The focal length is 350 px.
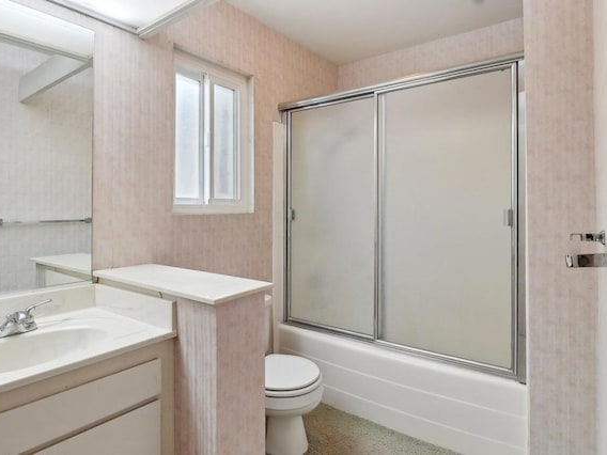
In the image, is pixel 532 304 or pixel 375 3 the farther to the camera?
pixel 375 3

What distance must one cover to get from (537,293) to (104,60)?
2129mm

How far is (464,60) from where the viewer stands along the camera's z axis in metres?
2.51

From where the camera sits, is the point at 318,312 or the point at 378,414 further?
the point at 318,312

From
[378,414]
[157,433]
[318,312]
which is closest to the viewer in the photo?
[157,433]

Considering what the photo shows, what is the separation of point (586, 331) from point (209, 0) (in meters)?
1.93

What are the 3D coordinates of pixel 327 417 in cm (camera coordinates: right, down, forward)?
(14, 111, 207)

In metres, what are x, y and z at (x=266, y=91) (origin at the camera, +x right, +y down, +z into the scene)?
(-0.25, -0.93, 2.41)

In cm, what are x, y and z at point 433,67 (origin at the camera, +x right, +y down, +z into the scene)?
(98, -121, 265)

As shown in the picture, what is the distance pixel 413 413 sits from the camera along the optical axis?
187 cm

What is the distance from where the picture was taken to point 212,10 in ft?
6.73

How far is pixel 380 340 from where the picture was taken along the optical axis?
215cm

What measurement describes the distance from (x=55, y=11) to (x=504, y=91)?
205cm

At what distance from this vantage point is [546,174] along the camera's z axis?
1393 mm

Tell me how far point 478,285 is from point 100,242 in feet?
6.07

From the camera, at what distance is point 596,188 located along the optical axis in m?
1.27

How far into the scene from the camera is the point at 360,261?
2251 mm

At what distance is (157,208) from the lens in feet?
5.98

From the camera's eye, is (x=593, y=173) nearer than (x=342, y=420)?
Yes

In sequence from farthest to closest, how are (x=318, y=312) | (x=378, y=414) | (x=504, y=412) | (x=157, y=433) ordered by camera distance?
(x=318, y=312) > (x=378, y=414) > (x=504, y=412) > (x=157, y=433)

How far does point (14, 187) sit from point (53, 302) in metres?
0.48

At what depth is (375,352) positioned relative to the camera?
2.05m

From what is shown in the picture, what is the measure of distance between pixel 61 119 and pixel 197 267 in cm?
95
